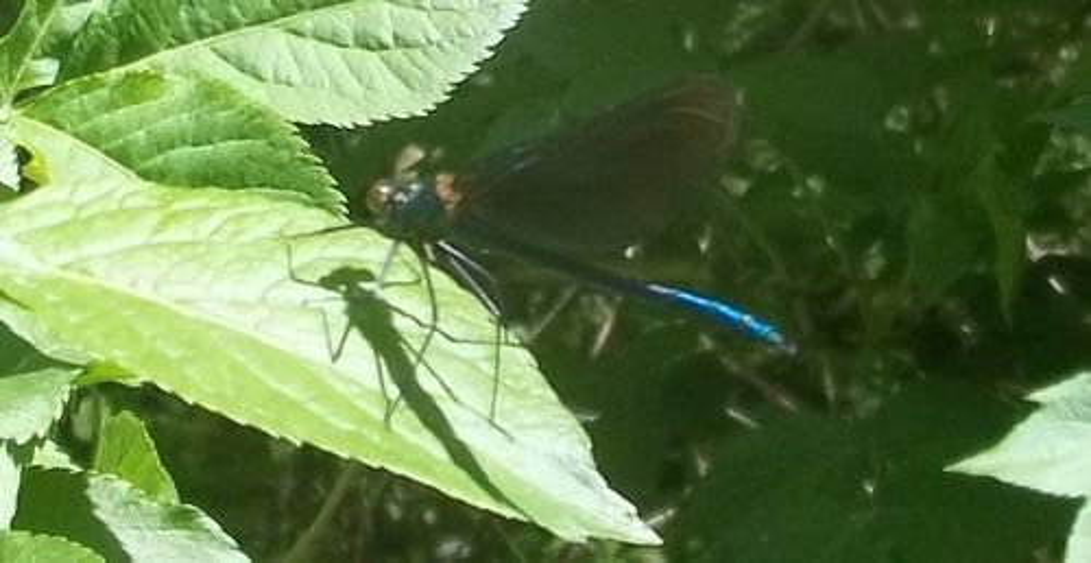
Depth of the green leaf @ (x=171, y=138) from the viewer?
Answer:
381 millimeters
